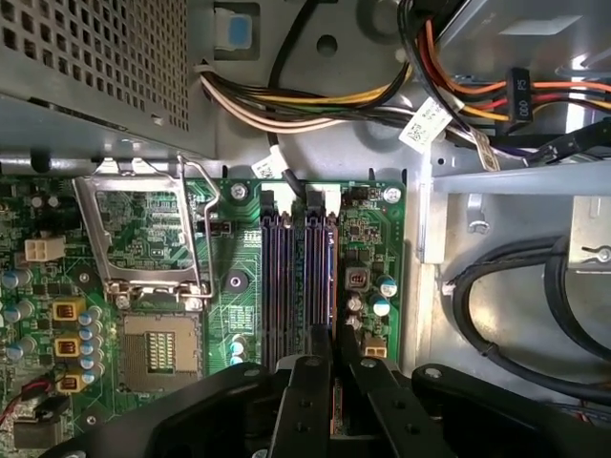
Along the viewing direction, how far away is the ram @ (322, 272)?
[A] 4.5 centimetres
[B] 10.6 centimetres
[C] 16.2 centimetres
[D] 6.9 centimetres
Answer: C
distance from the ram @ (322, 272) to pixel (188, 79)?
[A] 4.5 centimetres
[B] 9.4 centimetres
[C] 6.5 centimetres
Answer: B
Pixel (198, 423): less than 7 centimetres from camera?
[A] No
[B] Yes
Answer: A
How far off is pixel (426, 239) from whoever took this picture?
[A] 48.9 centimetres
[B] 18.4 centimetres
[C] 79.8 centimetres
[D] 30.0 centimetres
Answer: B
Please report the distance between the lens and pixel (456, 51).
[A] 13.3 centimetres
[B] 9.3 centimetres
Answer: A
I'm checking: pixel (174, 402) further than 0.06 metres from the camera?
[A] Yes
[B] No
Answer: A
